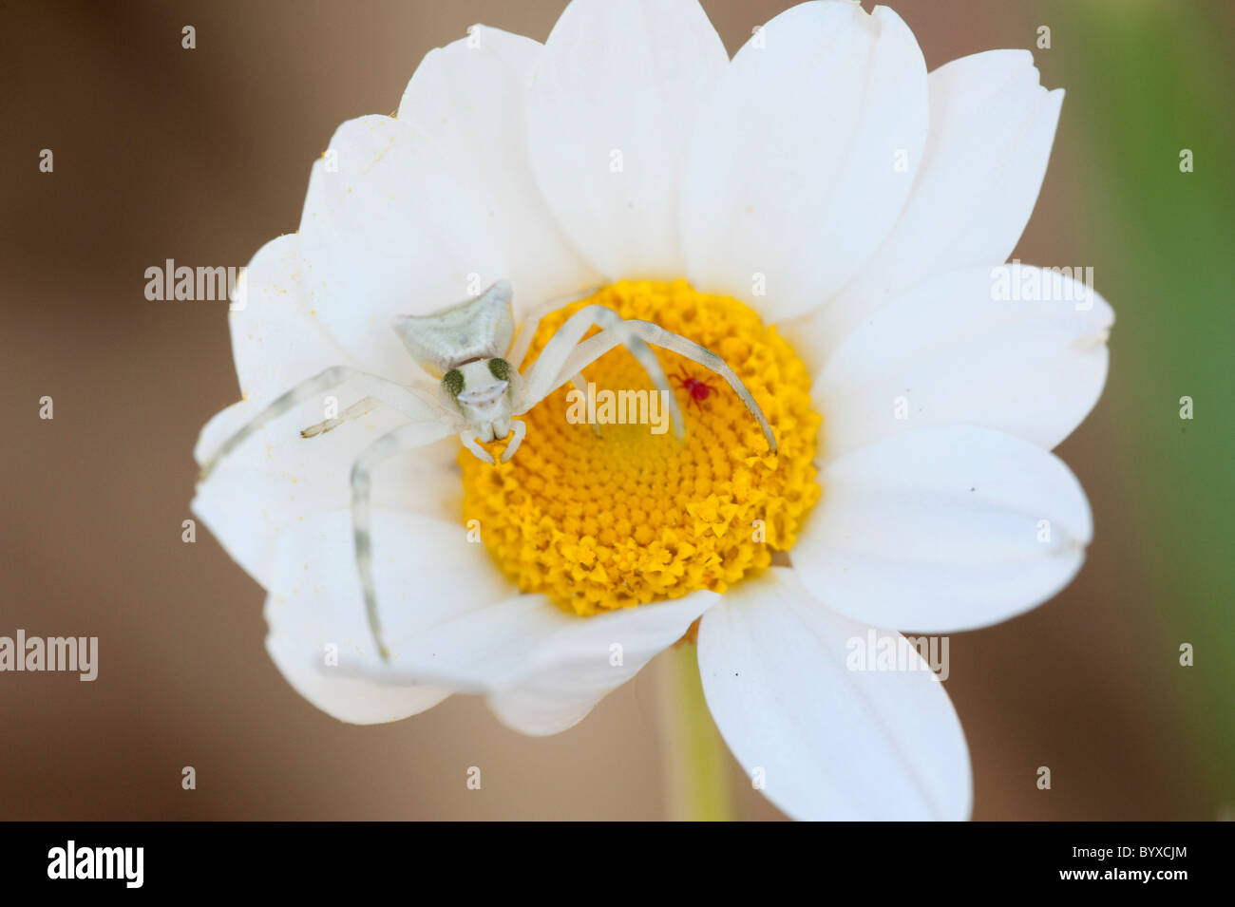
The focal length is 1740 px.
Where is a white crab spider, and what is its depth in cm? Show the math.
Pixel: (480, 388)
Edge pixels: (202, 478), (707, 349)
Size in pixels = √((707 − 202)² + (478 − 349)²) = 521 px
True size ≈ 1.9 cm
Distance = focal length × true size ÷ size in pixels = 1740 × 1.9 ÷ 521 = 6.3 cm
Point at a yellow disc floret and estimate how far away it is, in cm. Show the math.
Pixel: (650, 473)
Edge pixels: (502, 569), (803, 364)
Size in pixels = √((803 − 502)² + (569 − 364)²) = 364 px
True size ≈ 1.4 cm
Distance = focal length × true size ÷ size in pixels = 1740 × 1.4 ÷ 364 = 6.7 cm
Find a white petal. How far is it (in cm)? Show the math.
Pixel: (542, 655)
Edge pixels: (391, 675), (717, 598)
Size in pixels = √((717 − 391)² + (675 − 598)²) = 335 px
True size ≈ 1.1 cm
Distance = focal length × true size ÷ size in pixels = 1740 × 1.1 ÷ 335 = 5.7 cm
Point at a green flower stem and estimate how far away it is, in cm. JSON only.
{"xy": [693, 746], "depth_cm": 6.6}
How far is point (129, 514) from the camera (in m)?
0.088
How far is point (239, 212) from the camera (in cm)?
8.7
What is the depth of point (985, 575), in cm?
5.7
